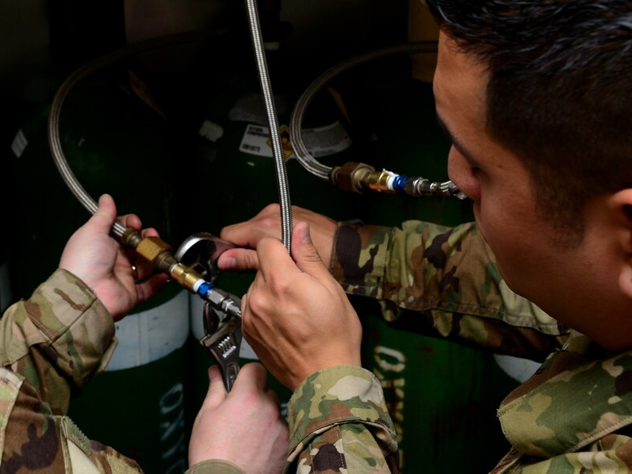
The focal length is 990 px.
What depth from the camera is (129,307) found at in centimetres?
110

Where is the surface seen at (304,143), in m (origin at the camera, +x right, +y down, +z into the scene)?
(-0.02, -0.12, 1.29)

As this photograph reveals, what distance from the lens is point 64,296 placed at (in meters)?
1.04

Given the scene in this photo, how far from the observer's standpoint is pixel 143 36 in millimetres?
1506

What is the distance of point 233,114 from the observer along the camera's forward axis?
130cm

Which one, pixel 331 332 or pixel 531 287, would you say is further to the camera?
pixel 331 332

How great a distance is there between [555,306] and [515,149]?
13 centimetres

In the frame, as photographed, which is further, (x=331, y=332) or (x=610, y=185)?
(x=331, y=332)

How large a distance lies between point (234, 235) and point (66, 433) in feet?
1.47

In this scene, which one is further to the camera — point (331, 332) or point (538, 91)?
point (331, 332)

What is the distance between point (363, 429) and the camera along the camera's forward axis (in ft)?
2.86

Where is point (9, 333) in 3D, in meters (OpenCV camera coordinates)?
(-0.32, 0.10, 1.03)

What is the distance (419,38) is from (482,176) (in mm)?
634

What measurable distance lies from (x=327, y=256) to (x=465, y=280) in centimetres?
16

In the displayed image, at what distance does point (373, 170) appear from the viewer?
3.74 feet

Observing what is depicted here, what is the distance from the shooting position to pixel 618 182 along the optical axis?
0.67m

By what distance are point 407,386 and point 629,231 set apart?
0.73 m

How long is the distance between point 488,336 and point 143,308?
0.45m

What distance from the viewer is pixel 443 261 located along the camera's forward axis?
43.4 inches

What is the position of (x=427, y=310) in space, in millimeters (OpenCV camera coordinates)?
(120, 79, 1121)

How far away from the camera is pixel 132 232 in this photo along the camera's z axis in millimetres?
1091
